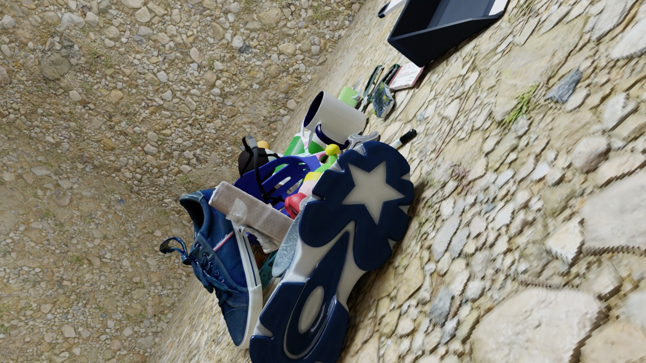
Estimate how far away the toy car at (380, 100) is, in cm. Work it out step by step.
Opposite edges: (376, 85), (386, 117)
True size ≈ 5.7 cm
Size in the image = √((386 - 376)² + (117 - 85)²) = 34 px
Focal length ≈ 460 px
Depth = focal length · true size / size in the image = 460 · 5.7 / 34 = 77.1 cm
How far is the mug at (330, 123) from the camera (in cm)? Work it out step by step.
Opposite edges: (311, 103), (362, 131)
True size ≈ 11.2 cm
Size in the image = √((362 - 311)² + (131 - 103)²) = 58 px
Depth = focal length · true size / size in the image = 460 · 11.2 / 58 = 88.8 cm
